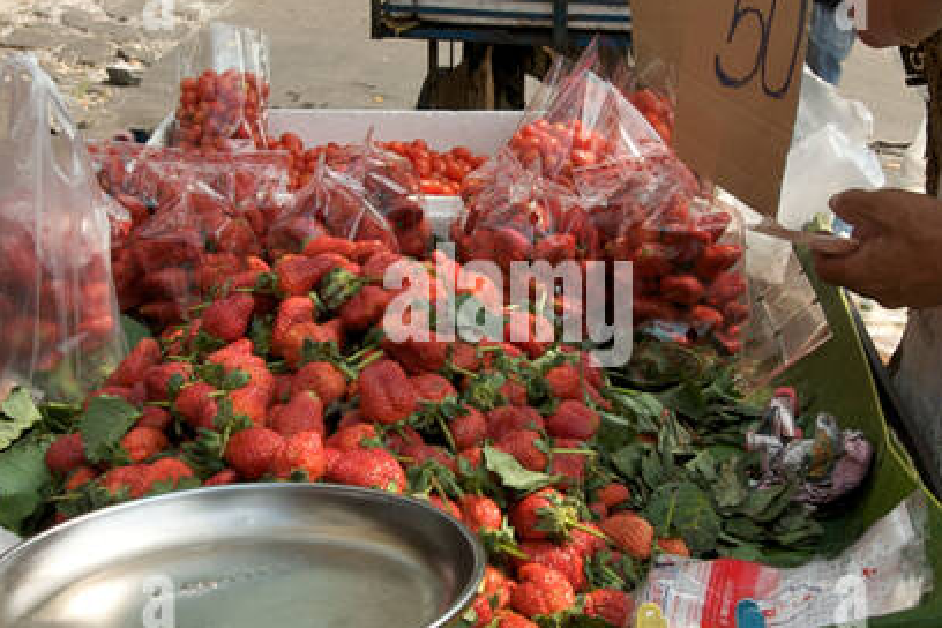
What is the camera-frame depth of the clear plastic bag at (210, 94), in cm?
397.5
